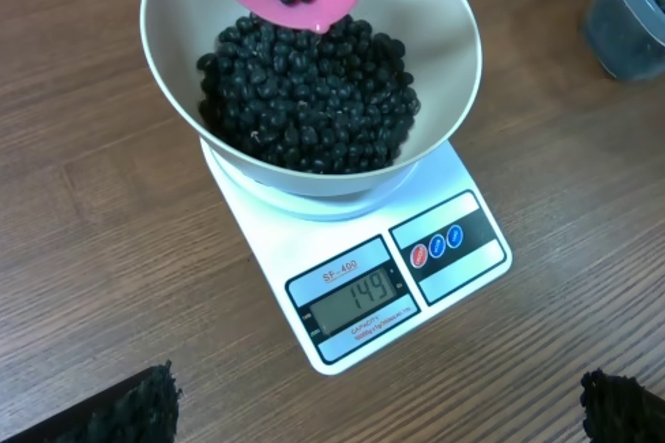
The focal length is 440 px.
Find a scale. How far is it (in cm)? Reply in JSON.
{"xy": [374, 256], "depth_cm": 27.5}
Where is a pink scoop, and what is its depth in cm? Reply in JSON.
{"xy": [314, 17], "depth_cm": 19.7}
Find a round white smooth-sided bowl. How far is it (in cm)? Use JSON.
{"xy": [425, 18], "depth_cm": 27.1}
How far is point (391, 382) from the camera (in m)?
0.276
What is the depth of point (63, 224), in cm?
26.2
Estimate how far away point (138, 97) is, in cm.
29.4
